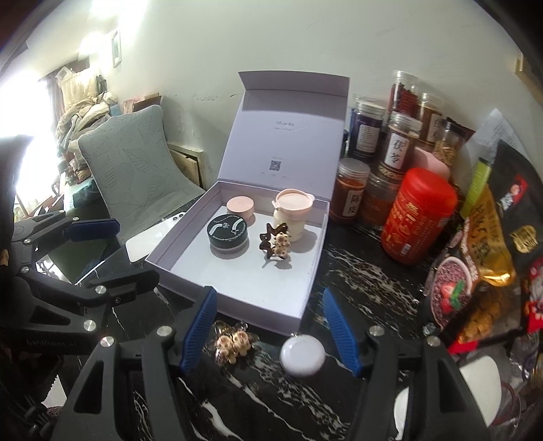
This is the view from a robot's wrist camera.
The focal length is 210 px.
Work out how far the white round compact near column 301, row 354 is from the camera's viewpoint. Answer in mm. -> Roughly 197 mm.
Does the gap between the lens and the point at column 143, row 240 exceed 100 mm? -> yep
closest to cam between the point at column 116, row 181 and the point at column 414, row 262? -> The point at column 414, row 262 sits closer.
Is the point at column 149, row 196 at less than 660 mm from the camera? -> nope
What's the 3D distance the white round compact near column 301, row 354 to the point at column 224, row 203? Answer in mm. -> The distance is about 336 mm.
